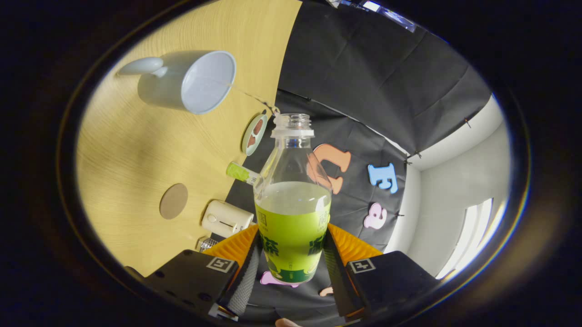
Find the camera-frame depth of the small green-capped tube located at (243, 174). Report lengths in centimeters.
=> 51.5 cm.
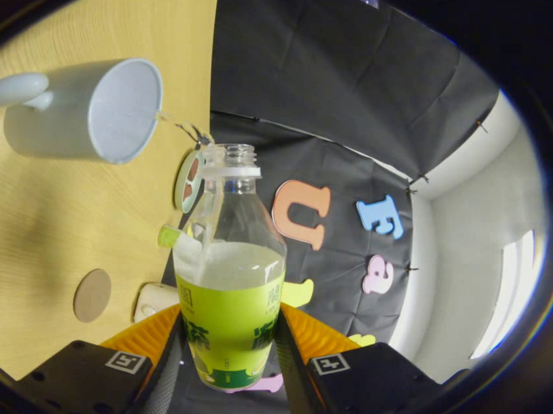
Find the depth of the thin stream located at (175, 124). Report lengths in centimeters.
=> 39.4 cm.
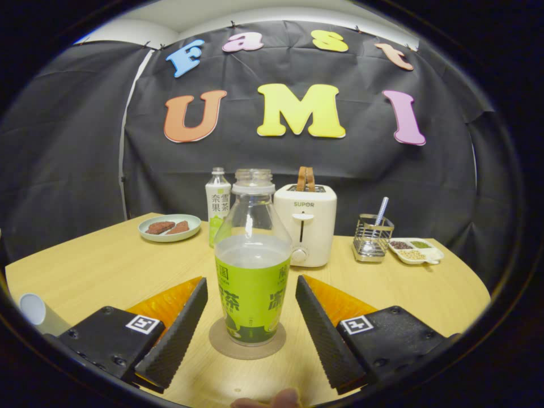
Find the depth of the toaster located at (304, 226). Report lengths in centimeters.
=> 33.2 cm.
